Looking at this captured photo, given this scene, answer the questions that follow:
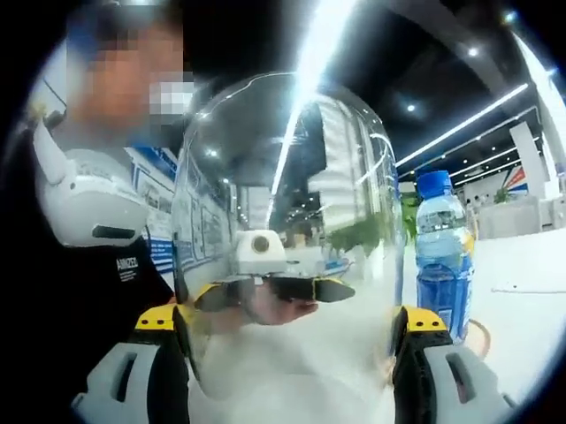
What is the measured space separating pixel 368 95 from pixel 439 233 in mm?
2917

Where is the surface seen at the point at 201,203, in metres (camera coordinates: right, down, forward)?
(-0.044, -0.007, 0.085)

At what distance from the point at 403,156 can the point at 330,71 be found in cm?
298.5

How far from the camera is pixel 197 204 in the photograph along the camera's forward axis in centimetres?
8.5

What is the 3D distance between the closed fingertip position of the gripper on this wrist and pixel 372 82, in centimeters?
285.1

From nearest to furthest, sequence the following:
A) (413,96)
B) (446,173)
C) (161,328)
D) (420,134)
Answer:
(161,328)
(446,173)
(413,96)
(420,134)

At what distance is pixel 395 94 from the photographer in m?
2.027

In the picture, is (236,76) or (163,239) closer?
(236,76)

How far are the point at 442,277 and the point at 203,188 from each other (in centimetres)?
20.1

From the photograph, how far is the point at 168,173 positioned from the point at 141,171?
822mm

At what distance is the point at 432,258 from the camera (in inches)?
5.34

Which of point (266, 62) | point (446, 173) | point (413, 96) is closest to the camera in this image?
point (446, 173)

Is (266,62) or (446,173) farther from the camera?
(266,62)

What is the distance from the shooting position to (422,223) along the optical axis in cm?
15.4

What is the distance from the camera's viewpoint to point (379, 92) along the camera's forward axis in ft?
6.764

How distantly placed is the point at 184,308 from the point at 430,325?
0.417ft

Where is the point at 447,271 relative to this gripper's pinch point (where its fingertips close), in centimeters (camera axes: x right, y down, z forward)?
(13.2, -0.6, -0.7)

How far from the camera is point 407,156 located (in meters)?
3.747

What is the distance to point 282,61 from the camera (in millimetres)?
1574

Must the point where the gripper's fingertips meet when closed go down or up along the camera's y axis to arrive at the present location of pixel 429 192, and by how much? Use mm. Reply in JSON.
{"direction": "up", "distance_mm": 81}

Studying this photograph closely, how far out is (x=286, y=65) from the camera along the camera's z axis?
1.640 meters

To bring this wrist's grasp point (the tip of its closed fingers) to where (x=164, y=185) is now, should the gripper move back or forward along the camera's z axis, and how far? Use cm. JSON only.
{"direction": "forward", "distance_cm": 208.1}

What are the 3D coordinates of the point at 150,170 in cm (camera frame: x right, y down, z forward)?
(-176.4, -59.2, 181.6)

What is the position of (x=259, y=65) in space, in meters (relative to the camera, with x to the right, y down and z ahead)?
(-0.364, -1.762, 1.611)

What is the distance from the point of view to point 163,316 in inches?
2.86

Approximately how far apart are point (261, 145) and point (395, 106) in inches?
129.99

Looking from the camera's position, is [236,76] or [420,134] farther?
[420,134]
